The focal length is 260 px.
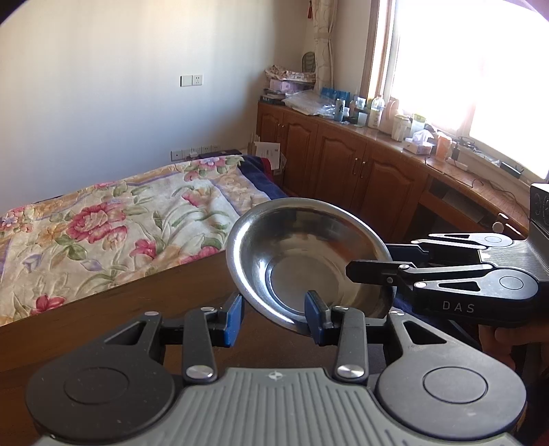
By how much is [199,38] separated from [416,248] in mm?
1985

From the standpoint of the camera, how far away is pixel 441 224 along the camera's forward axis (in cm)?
108.0

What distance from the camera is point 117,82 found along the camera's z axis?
1.252 meters

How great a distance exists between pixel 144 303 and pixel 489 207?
117.6cm

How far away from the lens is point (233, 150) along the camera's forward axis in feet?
6.697

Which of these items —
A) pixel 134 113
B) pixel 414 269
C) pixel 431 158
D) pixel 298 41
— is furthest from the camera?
pixel 298 41

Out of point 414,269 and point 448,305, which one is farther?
point 414,269

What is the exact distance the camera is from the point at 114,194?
3.162 ft

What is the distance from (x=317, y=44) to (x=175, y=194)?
1.567m

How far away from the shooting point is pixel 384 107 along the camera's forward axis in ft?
4.185

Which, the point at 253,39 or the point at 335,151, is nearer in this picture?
the point at 335,151

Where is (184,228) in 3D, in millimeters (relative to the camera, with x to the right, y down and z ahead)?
(-315, -38, 842)

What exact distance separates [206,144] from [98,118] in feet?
3.005

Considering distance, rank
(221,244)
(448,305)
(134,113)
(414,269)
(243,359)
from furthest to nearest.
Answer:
(134,113)
(221,244)
(243,359)
(414,269)
(448,305)

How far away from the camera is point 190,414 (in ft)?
0.148

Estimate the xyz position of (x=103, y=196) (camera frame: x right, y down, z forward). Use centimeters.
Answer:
(-77.0, -19.0, 94.3)

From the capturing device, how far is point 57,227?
74.2 centimetres

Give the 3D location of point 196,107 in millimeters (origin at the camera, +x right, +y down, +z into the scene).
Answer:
(-613, -1008, 1699)

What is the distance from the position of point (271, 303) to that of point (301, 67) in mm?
2347

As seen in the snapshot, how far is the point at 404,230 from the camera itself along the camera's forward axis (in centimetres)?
117.5

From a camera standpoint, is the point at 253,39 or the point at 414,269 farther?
the point at 253,39

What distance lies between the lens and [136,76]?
1.307 m

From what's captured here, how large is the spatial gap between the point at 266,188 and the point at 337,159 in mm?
574
